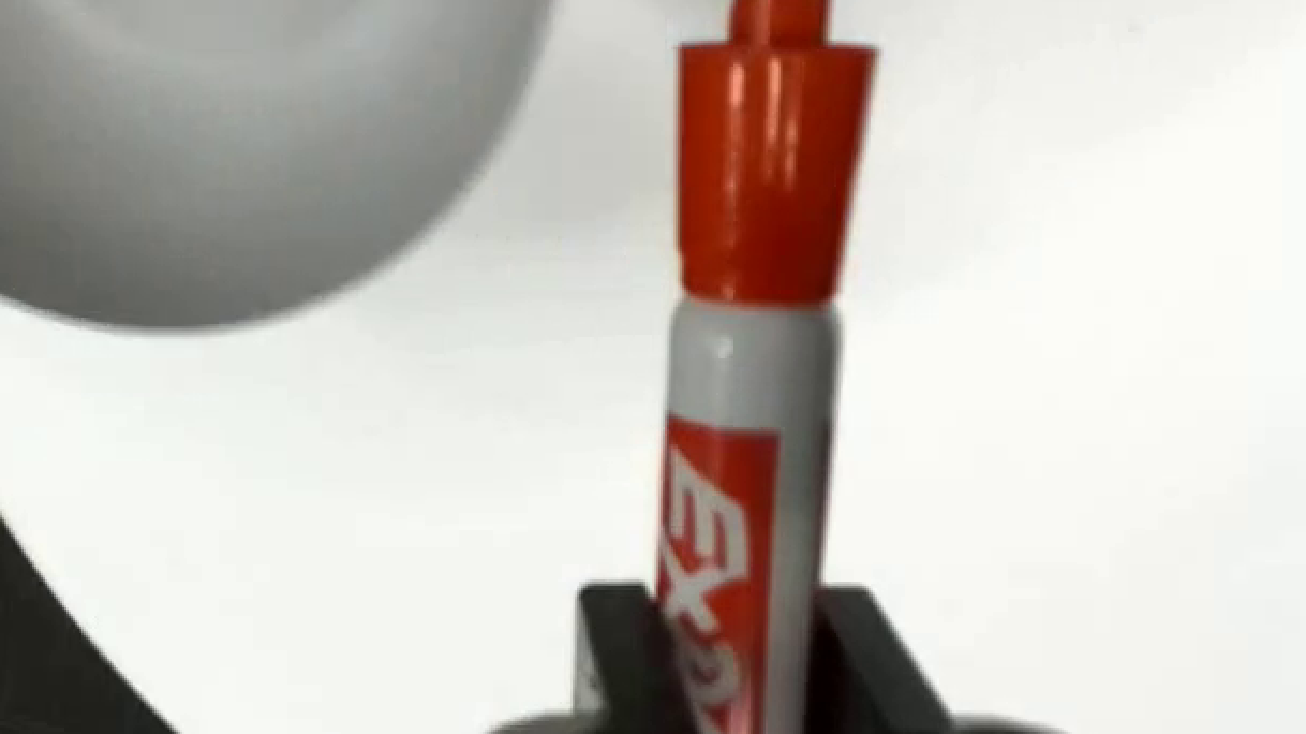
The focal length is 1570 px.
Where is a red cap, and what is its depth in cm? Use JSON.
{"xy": [770, 170], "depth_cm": 14.3}
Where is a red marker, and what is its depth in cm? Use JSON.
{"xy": [749, 383], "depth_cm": 14.9}
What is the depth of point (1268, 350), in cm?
36.8
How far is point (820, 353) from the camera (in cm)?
15.0
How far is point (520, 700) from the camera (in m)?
0.466
